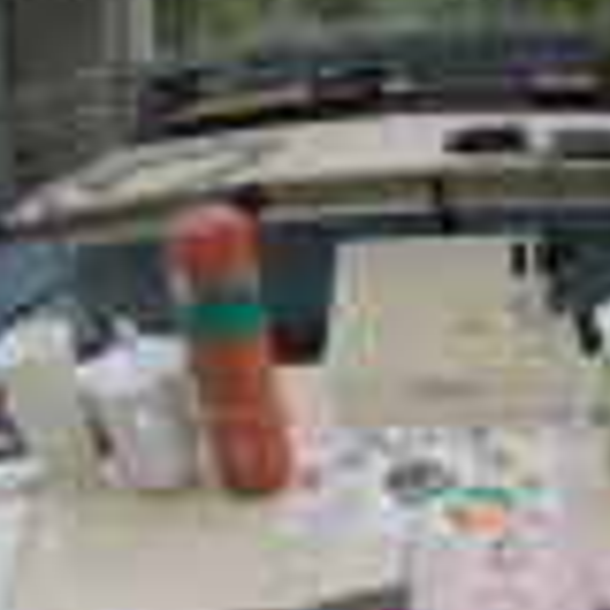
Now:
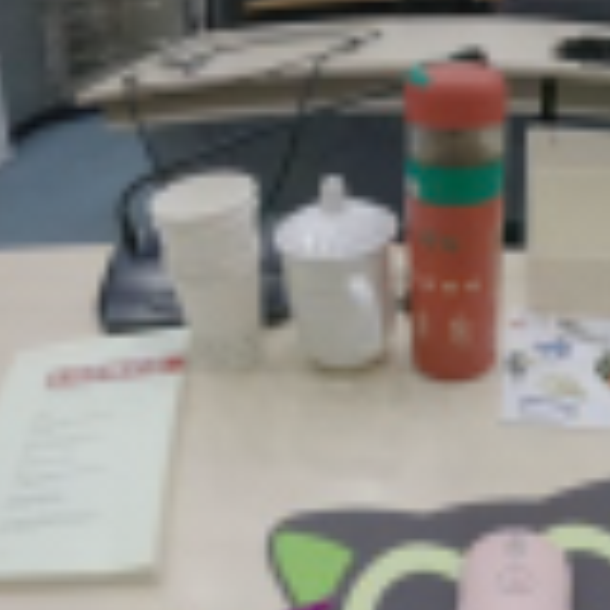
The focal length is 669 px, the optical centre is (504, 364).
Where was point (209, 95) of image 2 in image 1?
[118, 217]
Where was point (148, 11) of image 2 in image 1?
[95, 118]
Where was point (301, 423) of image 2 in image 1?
[117, 541]
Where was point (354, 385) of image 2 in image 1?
[167, 505]
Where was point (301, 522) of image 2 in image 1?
out of view
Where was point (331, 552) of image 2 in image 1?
out of view
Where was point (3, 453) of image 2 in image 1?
out of view
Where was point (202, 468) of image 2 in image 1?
[37, 581]
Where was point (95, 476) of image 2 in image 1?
out of view
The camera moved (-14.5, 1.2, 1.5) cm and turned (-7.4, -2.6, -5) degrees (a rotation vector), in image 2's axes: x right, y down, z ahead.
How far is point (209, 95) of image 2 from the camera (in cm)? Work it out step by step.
Same point in image 1: (118, 217)
Lens distortion: too large to triangulate
Depth: about 148.6 cm
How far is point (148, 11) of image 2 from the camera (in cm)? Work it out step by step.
Same point in image 1: (95, 118)
Lens distortion: too large to triangulate
Depth: about 392.6 cm
